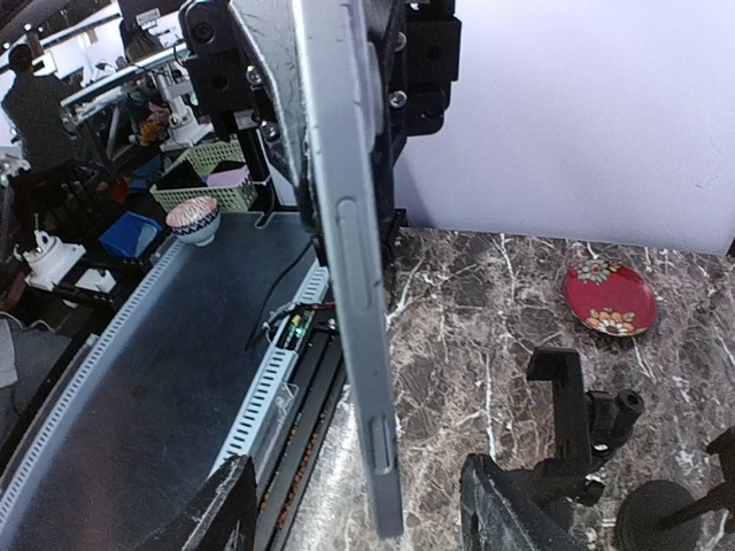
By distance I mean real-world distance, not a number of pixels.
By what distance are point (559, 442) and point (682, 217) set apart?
682 mm

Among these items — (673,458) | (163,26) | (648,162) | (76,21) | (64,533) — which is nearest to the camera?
(673,458)

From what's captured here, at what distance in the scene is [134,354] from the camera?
605mm

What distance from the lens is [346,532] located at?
37.0 centimetres

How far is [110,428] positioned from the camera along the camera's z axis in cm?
50.0

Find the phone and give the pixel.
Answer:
(345, 288)

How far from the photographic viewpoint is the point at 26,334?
748mm

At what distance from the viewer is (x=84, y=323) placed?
0.697 metres

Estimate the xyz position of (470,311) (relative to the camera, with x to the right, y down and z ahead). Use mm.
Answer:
(168, 51, 563)

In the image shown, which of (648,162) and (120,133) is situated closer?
(648,162)

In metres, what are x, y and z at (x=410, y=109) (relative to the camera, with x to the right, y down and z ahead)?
(0.020, -0.062, 0.138)

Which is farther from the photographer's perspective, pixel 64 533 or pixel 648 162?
pixel 648 162

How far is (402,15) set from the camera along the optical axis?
0.313 feet

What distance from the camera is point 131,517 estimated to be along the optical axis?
39.5 centimetres

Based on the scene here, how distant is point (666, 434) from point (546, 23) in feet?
1.915

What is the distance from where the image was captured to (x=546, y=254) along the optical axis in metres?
0.619

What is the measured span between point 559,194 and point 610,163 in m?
0.111

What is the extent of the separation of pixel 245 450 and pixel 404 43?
18.96 inches
